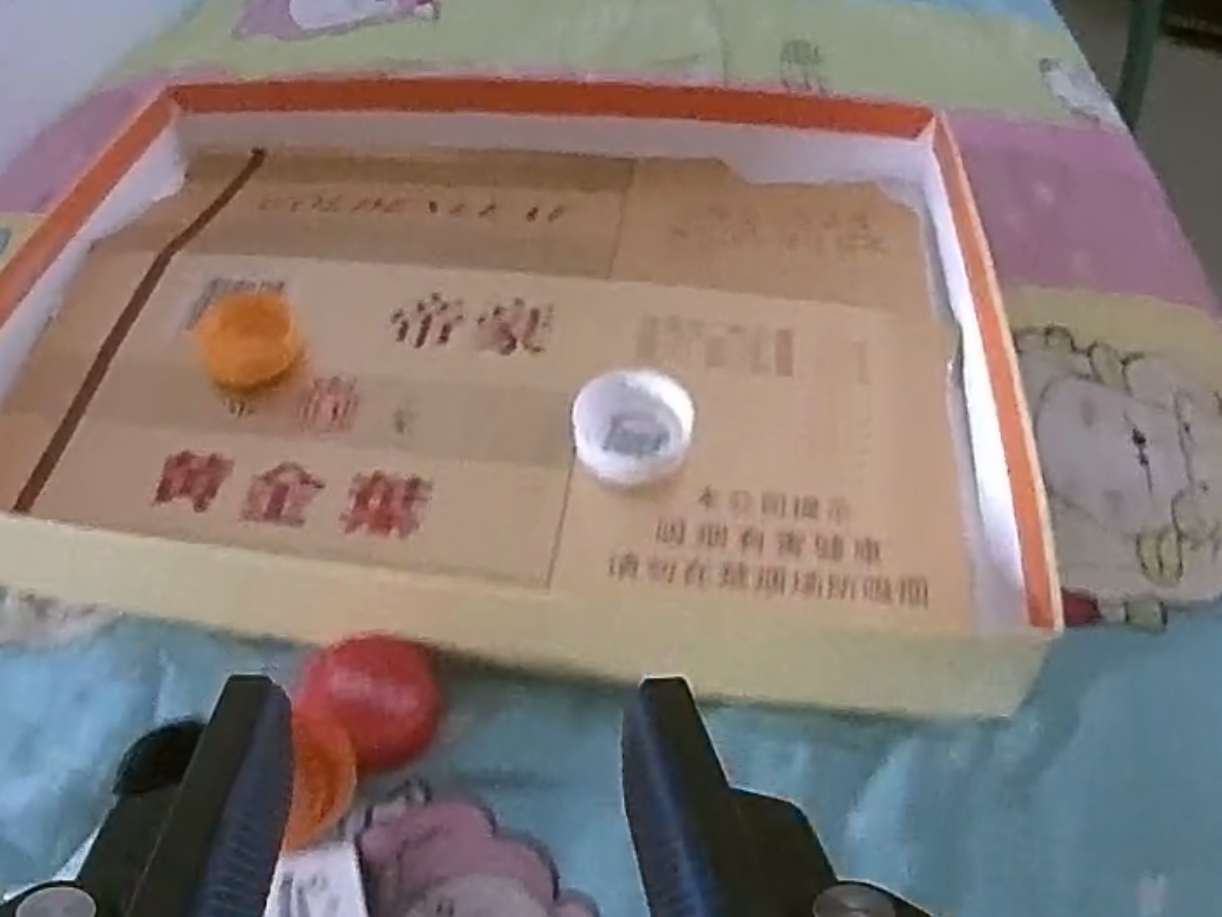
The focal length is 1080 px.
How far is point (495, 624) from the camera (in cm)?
22.1
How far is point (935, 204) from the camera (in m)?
0.339
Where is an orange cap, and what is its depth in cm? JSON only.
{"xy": [253, 344], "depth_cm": 30.7}
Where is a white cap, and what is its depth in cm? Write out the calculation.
Location: (635, 424)
Endpoints: (570, 427), (692, 427)
Size in pixels = 692 − 570 = 122 px
Actual size ≈ 3.1 cm
Distance = focal length × actual size / size in pixels = 1080 × 3.1 / 122 = 27.4 cm
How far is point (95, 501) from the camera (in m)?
0.286
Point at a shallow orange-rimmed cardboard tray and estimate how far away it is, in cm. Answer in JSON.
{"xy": [659, 637], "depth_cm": 21.2}
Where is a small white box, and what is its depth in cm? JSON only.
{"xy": [319, 907], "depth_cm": 18.9}
